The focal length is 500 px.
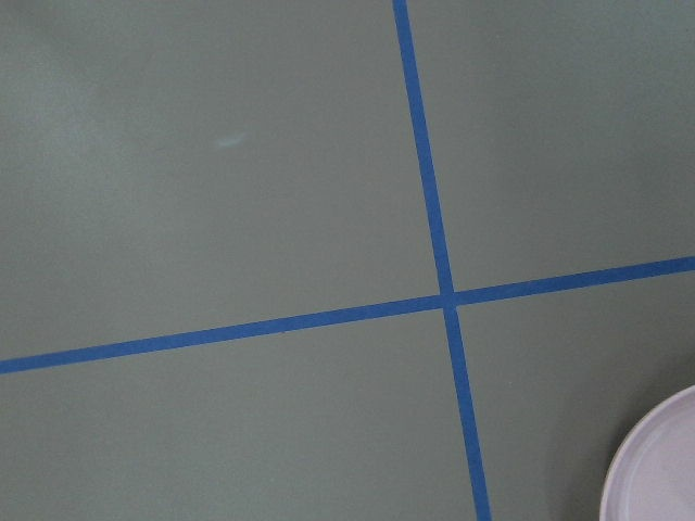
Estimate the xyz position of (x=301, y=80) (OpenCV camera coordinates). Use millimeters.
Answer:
(-35, -137, 381)

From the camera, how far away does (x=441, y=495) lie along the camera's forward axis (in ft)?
1.196

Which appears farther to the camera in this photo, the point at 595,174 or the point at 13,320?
the point at 13,320

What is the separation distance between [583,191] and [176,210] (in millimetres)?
302

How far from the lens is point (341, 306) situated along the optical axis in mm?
374

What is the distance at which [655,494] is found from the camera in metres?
0.348

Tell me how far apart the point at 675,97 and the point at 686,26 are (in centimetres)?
5.2

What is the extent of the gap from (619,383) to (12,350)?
45.6 cm

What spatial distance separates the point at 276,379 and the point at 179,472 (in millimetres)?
102

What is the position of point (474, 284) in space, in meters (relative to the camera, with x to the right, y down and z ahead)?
(0.092, 0.016, 0.367)

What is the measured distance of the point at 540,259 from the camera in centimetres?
36.4

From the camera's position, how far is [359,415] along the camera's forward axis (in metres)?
0.371

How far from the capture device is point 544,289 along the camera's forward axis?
1.194 ft

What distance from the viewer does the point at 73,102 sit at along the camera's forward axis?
39.4 centimetres

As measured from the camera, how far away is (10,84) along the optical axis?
39.9cm

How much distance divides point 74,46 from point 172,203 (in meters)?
0.150

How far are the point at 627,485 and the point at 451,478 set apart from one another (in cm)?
12.0

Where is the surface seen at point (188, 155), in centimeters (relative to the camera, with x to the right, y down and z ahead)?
(-12.2, -8.2, 38.6)

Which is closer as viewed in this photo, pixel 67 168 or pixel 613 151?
pixel 613 151

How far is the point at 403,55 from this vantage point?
0.376 metres

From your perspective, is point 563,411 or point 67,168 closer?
point 563,411
